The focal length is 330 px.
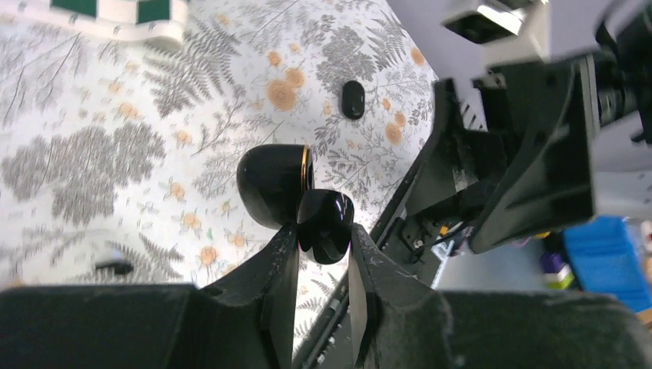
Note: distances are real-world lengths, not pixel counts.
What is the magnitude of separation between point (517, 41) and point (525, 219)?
0.12 metres

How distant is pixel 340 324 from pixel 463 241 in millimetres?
320

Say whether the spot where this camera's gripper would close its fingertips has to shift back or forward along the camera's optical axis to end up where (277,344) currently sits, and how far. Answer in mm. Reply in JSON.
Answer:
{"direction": "back", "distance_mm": 67}

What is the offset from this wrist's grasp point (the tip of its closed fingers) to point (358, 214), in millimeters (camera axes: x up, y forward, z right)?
(-20, 347, 49)

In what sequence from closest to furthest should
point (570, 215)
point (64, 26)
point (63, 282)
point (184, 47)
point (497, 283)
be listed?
point (570, 215) < point (63, 282) < point (64, 26) < point (184, 47) < point (497, 283)

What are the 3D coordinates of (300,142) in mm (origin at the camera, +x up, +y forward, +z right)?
(63, 463, -38)

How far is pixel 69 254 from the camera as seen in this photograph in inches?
11.40

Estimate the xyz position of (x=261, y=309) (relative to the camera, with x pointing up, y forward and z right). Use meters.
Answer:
(-0.023, 0.063, -0.013)

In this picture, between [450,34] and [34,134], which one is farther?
[450,34]

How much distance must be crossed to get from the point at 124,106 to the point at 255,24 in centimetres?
21.9

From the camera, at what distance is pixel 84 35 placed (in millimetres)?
335

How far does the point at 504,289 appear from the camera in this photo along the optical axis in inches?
26.78

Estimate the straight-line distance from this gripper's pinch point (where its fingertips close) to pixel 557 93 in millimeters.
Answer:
155

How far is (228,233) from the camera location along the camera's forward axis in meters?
0.38

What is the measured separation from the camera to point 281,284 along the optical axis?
0.278ft

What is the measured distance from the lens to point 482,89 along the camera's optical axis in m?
0.28

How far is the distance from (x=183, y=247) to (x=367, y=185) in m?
0.28

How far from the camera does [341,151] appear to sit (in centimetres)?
50.4

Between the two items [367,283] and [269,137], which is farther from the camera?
[269,137]

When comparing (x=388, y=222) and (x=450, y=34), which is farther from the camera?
(x=450, y=34)

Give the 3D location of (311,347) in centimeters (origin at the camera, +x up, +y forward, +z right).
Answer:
(-19.7, 40.6, -2.0)

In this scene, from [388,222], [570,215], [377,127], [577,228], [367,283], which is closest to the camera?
[367,283]

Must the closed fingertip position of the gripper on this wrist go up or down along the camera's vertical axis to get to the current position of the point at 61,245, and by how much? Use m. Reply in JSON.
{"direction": "down", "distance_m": 0.032}

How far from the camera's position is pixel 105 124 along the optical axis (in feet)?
1.08

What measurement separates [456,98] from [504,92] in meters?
0.04

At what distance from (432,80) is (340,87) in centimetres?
27.1

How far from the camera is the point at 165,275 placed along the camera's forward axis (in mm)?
330
